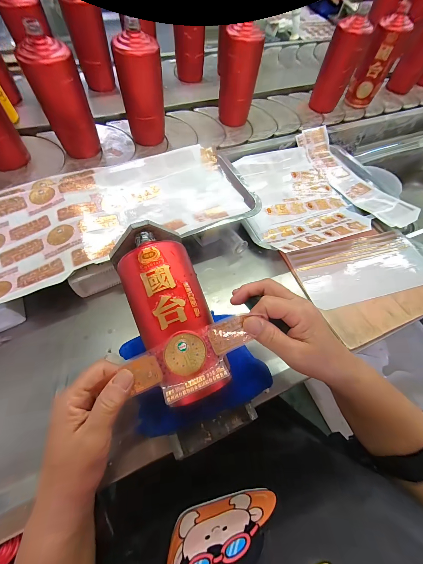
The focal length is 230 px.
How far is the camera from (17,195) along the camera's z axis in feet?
1.302

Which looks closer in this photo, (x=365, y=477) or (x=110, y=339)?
(x=365, y=477)

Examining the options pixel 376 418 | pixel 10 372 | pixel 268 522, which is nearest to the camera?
pixel 268 522

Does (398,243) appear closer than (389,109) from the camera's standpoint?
Yes

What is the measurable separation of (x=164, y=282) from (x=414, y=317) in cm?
39.9

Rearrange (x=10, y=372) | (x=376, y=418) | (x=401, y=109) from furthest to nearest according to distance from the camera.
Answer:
(x=401, y=109) → (x=10, y=372) → (x=376, y=418)

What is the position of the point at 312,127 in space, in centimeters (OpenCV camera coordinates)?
(25.5, -39.2, 58.9)

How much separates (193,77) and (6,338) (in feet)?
2.623

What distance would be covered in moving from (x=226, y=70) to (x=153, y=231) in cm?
46.1

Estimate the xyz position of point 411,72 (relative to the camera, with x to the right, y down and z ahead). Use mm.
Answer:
(574, -601, 669)

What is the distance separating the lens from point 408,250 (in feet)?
1.468

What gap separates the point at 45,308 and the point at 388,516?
1.510 ft

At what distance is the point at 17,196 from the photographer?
39.2 centimetres

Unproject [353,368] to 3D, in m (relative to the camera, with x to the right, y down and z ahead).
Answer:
(0.135, 0.082, 0.222)

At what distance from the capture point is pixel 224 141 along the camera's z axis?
0.555m

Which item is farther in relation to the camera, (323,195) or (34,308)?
(323,195)

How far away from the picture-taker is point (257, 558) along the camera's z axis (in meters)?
0.181

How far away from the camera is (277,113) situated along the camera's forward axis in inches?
24.85

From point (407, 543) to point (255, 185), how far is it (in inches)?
21.33

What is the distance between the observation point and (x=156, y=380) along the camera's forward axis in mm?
221

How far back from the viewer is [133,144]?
1.768ft

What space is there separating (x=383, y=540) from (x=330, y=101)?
2.732 ft

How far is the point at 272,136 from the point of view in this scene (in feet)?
1.907
